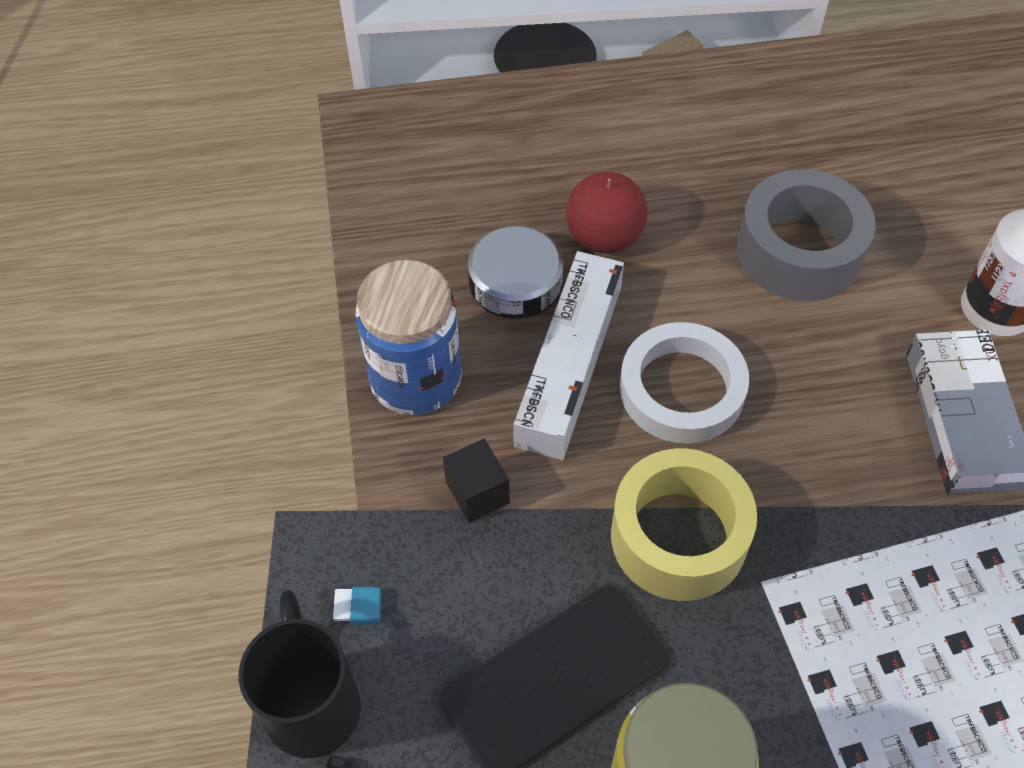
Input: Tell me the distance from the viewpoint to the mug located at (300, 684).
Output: 86.9 cm
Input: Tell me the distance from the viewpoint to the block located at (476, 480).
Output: 91.3 cm
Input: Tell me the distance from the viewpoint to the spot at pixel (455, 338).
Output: 94.6 cm
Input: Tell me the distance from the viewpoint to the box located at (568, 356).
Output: 98.1 cm
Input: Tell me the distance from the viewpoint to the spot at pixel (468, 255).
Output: 108.9 cm
